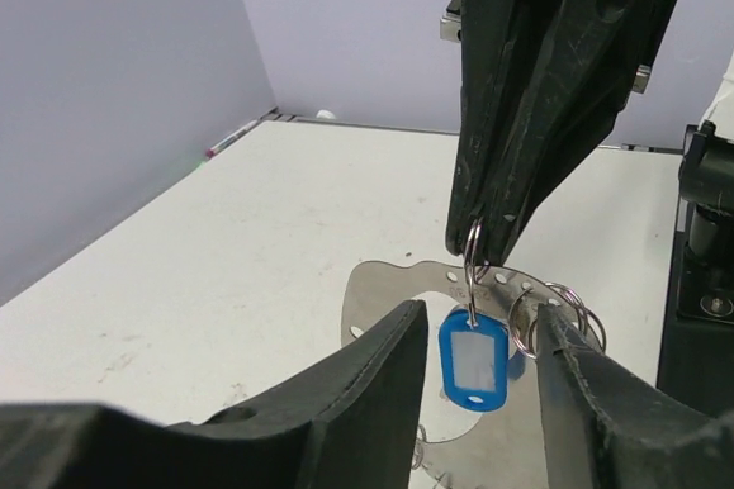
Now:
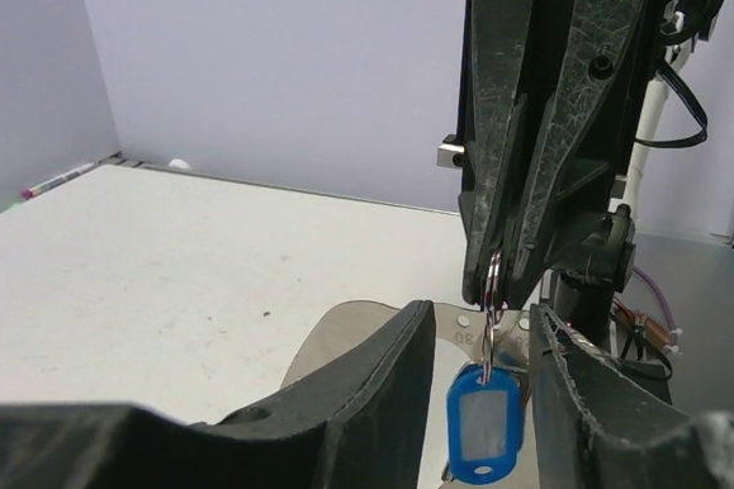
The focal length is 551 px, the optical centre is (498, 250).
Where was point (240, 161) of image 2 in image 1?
[376, 107]
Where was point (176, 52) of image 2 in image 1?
[312, 7]
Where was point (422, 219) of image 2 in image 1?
hidden
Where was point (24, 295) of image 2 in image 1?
[215, 243]
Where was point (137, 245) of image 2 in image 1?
[296, 194]
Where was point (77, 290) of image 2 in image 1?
[253, 237]
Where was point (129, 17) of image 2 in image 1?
out of view
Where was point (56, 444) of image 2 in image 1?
on the gripper
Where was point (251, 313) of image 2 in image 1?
[395, 254]
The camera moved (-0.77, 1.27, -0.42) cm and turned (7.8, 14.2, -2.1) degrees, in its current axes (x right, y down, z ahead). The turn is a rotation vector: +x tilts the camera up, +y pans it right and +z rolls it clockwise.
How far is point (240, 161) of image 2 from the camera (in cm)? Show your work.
Same point in image 1: (376, 107)
Lens distortion: small
Corrected for the turn = (376, 107) rotated by (-7.8, -14.2, 2.1) degrees = (231, 169)
Disparity in x = 231 - 240 = -9 px, too small to triangulate
Estimated depth ≈ 91.6 cm
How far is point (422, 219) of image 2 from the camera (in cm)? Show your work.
Same point in image 1: hidden, so can't triangulate
Estimated depth ≈ 80.9 cm
